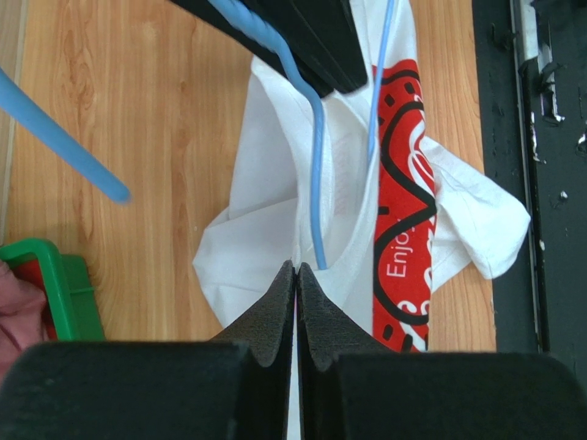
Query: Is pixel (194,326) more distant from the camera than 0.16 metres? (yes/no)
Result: Yes
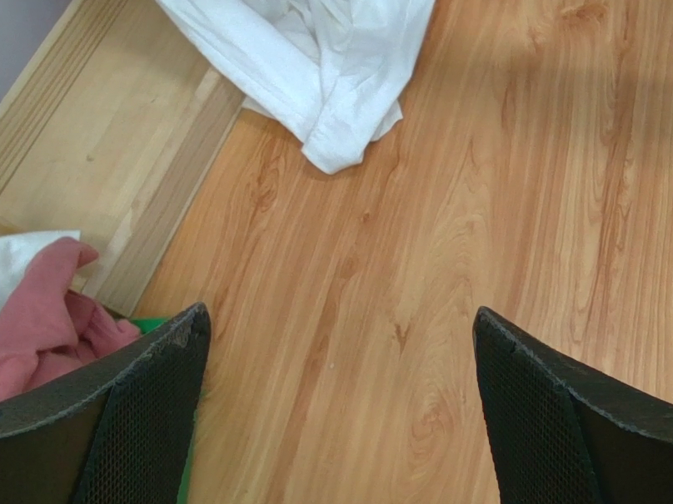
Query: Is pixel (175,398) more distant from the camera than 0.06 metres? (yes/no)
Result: Yes
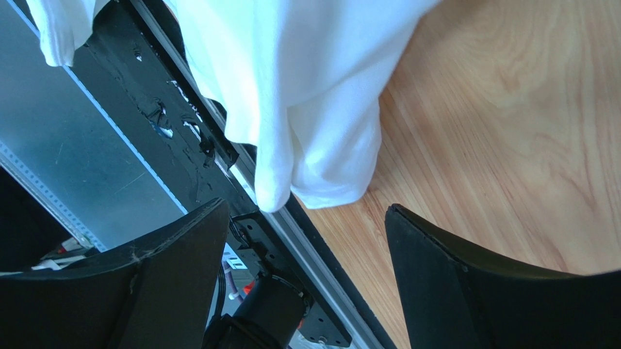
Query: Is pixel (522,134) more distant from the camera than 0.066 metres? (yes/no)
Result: Yes
